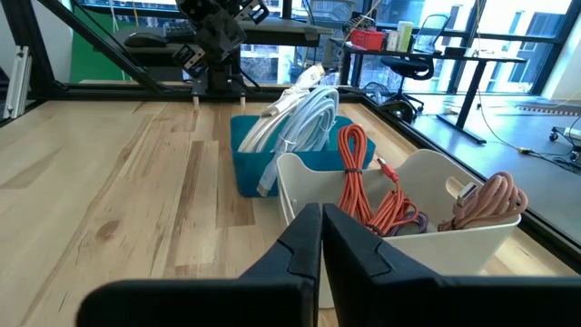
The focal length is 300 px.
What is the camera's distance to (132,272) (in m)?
0.26

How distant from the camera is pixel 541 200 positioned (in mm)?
2122

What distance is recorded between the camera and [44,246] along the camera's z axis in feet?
0.92

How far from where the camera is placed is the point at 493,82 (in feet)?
14.65

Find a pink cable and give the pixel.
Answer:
(487, 202)

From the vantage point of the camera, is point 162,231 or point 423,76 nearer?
point 162,231

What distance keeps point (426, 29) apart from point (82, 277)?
13.402ft

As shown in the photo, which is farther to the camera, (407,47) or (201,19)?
(407,47)

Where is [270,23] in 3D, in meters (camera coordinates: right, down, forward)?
(-0.101, -0.544, 1.128)

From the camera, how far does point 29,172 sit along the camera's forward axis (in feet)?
1.27

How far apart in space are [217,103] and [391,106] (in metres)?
0.41

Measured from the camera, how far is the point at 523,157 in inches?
109.08

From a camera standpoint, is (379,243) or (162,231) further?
(162,231)

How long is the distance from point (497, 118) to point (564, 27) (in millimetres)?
1980

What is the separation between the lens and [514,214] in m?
0.24

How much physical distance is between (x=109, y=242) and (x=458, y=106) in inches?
171.86

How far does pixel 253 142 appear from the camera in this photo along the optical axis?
33.3 cm

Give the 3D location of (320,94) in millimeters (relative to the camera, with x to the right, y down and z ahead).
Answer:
(28, -83, 352)
